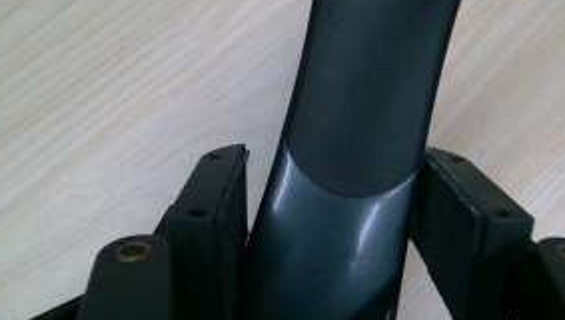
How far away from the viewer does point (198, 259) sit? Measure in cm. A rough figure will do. 8
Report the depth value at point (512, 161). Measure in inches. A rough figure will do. 7
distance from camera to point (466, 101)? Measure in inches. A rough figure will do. 7
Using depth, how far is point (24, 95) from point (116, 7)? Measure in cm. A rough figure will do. 6
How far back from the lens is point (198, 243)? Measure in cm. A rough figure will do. 8
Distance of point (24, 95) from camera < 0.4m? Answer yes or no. Yes
